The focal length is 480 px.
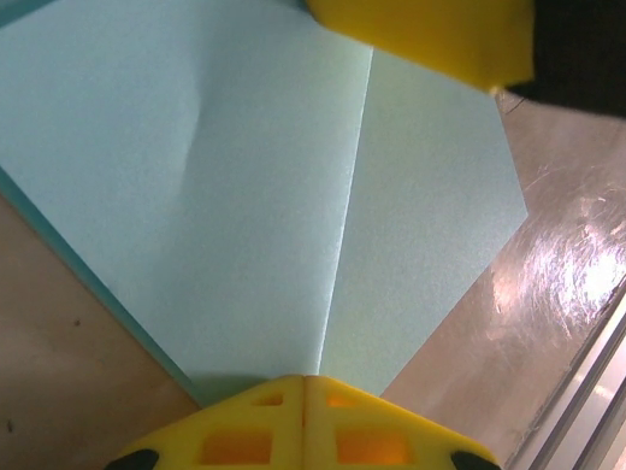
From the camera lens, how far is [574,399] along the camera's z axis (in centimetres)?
17.6

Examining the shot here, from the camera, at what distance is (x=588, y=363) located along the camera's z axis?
178 mm

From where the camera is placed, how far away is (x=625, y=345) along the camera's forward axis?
0.648 ft

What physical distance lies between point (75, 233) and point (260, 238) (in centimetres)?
3.1

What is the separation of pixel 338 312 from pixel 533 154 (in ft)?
0.252

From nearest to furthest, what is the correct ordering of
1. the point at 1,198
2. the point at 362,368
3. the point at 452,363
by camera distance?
1. the point at 1,198
2. the point at 362,368
3. the point at 452,363

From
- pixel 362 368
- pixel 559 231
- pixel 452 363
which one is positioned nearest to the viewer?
pixel 362 368

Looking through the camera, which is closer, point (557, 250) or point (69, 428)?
point (69, 428)

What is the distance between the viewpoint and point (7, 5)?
0.190 ft

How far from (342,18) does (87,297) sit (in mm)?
57

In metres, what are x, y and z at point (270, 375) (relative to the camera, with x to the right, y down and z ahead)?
(-0.008, 0.027, 0.092)

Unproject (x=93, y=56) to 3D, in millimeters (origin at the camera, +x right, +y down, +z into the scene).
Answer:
(-31, -25, 64)

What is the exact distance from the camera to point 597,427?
0.193 metres

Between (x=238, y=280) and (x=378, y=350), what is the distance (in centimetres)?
4.2

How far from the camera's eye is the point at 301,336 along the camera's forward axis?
0.311ft

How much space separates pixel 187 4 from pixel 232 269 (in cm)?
4.3

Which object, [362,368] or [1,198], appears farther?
[362,368]

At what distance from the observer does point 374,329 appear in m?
0.107

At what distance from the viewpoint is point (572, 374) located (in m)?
0.172

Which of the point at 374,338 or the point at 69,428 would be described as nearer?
the point at 69,428

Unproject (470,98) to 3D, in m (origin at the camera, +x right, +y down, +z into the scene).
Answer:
(0.038, -0.033, 0.114)

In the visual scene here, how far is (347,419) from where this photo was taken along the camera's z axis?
0.074 m

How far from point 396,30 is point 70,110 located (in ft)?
0.151
